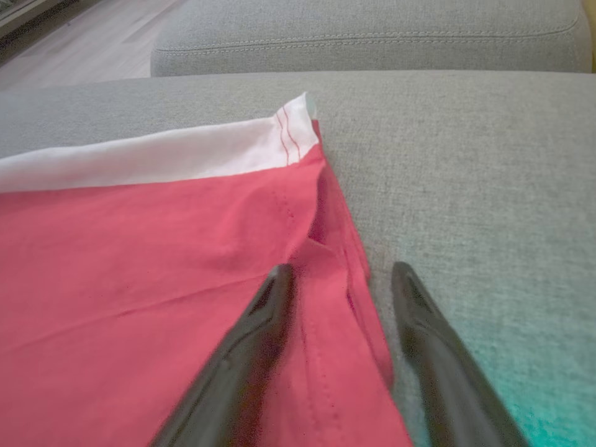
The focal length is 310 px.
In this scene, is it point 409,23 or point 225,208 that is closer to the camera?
point 225,208

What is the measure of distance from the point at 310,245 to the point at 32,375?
88 mm

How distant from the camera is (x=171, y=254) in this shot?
0.113m

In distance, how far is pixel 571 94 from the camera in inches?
5.90

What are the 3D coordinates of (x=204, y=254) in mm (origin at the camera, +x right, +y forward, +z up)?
(-32, 109, -11)

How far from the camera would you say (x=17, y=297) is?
0.362 ft

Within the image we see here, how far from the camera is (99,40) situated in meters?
1.709

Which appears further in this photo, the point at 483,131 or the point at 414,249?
the point at 483,131

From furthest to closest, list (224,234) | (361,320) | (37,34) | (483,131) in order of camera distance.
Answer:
(37,34) → (483,131) → (224,234) → (361,320)

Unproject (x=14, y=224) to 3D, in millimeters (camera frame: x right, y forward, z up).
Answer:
(-113, 132, -1)

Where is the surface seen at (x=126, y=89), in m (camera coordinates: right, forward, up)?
(-0.137, 0.269, 0.107)

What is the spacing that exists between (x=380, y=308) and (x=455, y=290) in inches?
0.96

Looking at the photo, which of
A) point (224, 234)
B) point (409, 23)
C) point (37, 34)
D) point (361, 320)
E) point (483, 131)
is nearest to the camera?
point (361, 320)

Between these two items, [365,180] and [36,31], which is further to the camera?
[36,31]

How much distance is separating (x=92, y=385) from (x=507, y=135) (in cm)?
18.0

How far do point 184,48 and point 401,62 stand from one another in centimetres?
27.4

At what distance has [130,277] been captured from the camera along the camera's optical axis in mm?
110

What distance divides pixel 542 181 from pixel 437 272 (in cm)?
6.2

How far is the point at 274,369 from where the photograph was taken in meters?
0.080

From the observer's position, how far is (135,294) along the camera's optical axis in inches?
4.13

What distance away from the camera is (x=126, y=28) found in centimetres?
172.7

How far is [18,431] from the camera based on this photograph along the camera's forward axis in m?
0.079

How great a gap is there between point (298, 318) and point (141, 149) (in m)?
0.105
